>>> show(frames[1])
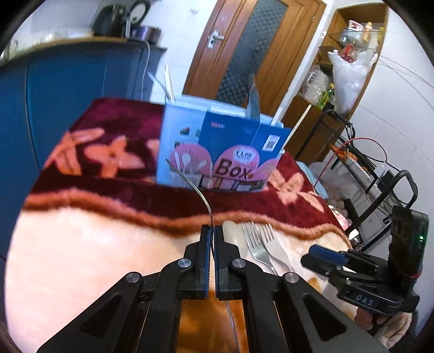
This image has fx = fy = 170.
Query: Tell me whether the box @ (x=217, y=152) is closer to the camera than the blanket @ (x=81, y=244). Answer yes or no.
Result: No.
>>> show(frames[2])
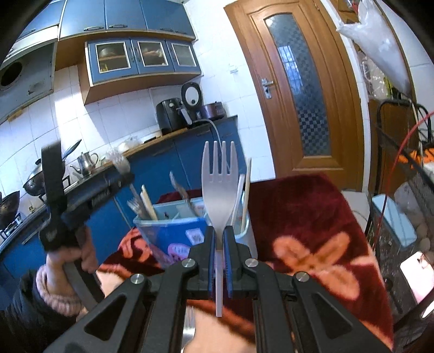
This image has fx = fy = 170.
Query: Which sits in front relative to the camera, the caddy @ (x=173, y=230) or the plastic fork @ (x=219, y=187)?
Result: The plastic fork.
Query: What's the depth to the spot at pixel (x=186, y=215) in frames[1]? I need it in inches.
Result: About 7.7 inches.
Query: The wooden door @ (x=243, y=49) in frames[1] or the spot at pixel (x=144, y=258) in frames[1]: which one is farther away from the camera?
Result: The wooden door @ (x=243, y=49) in frames[1].
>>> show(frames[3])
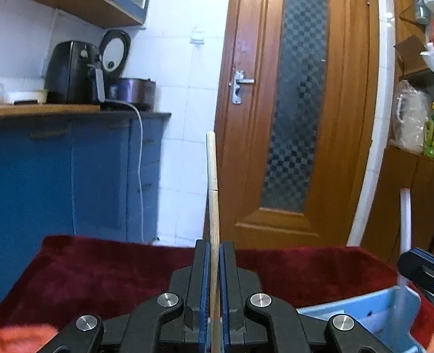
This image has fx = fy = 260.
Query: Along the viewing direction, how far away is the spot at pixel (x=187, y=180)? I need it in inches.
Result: About 59.3 inches.
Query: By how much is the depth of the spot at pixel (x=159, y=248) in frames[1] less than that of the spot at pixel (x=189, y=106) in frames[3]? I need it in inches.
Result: 49.5 inches.
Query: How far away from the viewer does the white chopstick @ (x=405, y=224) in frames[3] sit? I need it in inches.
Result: About 5.9 inches.
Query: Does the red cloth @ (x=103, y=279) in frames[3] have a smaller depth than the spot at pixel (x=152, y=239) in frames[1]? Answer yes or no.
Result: No.
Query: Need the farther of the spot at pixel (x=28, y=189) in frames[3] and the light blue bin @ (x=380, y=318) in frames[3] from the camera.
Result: The spot at pixel (x=28, y=189) in frames[3].
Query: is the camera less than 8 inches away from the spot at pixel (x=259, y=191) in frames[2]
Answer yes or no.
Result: No.
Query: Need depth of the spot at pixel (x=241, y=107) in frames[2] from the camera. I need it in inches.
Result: About 54.7 inches.
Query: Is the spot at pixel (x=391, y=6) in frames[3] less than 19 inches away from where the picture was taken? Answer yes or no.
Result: No.
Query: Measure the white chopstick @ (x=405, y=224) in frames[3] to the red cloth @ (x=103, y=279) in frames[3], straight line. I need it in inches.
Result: About 13.0 inches.
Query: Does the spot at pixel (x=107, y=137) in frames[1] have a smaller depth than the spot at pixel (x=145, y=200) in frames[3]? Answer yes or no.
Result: Yes.
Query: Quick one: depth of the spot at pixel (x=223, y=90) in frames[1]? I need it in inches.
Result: About 51.1 inches.
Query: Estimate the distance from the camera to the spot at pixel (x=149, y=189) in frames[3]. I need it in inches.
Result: About 55.2 inches.
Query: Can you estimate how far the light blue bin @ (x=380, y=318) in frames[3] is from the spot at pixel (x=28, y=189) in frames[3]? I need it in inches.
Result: About 29.0 inches.
